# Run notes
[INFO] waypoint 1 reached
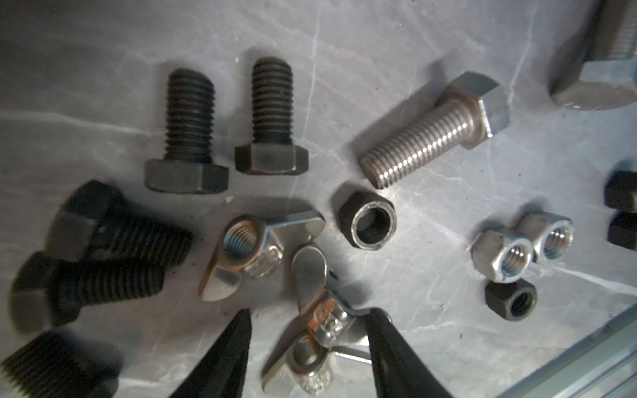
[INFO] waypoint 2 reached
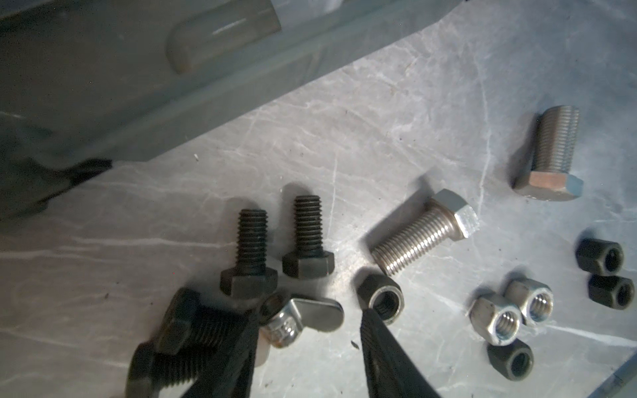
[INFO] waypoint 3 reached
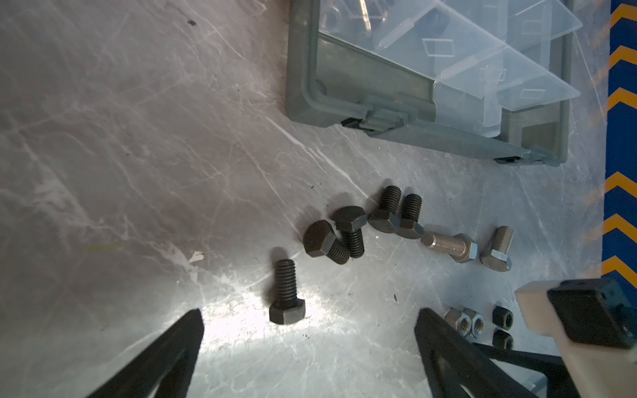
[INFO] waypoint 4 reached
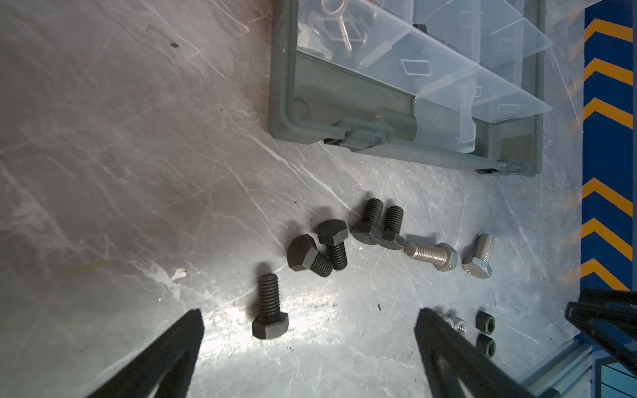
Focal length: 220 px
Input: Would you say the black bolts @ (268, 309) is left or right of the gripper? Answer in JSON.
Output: {"estimate": "left"}
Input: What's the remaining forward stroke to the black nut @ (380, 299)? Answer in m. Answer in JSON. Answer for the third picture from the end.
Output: {"estimate_m": 0.023}
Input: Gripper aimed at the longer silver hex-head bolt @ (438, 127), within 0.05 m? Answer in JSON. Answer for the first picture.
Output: {"estimate": false}
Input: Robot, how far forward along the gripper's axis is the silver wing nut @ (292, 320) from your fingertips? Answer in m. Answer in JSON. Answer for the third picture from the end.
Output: {"estimate_m": 0.005}
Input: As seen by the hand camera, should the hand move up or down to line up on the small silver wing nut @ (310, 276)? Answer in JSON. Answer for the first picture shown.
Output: {"estimate": "up"}
